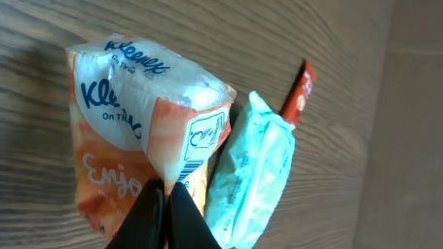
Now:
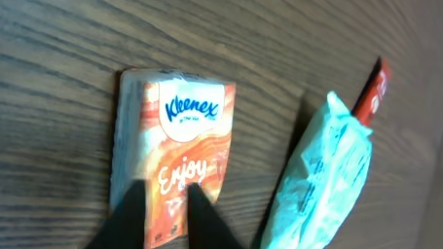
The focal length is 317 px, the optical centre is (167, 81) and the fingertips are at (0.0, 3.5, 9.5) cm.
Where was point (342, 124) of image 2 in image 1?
[265, 120]
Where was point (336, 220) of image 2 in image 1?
[266, 210]
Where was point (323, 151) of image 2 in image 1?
[248, 146]
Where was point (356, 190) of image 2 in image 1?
[282, 181]
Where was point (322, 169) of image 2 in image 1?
[248, 163]
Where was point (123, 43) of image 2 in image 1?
[39, 48]
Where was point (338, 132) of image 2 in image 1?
[261, 128]
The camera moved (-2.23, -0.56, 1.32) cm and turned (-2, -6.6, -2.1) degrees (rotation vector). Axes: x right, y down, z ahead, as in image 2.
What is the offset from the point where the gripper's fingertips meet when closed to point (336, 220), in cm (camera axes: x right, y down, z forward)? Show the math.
In image 1: (266, 210)
Lens distortion: small
With the camera's turn undone = (266, 210) rotated by (2, 6.6, 2.1) degrees = (301, 207)
Parallax in x = 301 - 336 = -35 px
Pixels from centre = 301 - 167 = 134 px
Depth = (focal length · move right - pixels from centre · move ahead) / parallax = (317 · (-2.23) - 134 · 1.32) / (-35) = (-706.91 - 176.88) / (-35) = -883.79 / (-35) = 25.3 cm
Right of the camera ≈ 13.6 cm
Down from the camera ≈ 11.2 cm
From the fingertips = (right, down, depth) - fingertips = (13.6, 11.2, 25.3) - (0.0, 3.5, 9.5) = (13.6, 7.7, 15.8) cm
If I closed now, would that point be between the fingertips? no
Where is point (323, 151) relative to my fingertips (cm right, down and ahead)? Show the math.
In image 1: (248, 146)
Lens distortion: small
With the camera's turn undone = (248, 146) rotated by (2, 6.6, 2.1) degrees = (285, 140)
Parallax in x = 285 - 323 = -38 px
Pixels from centre = 285 - 167 = 118 px
Depth = (focal length · move right - pixels from centre · move ahead) / parallax = (317 · (-2.23) - 118 · 1.32) / (-38) = (-706.91 - 155.76) / (-38) = -862.67 / (-38) = 22.7 cm
Right of the camera = (x - centre x) · depth / focal length = (323 - 167) · 22.7 / 317 = 11.2 cm
Down from the camera = (y - centre y) · depth / focal length = (151 - 81) · 22.7 / 317 = 5.0 cm
From the fingertips = (right, down, depth) - fingertips = (11.2, 5.0, 22.7) - (0.0, 3.5, 9.5) = (11.2, 1.5, 13.2) cm
If I closed now, would that point be between the fingertips? no
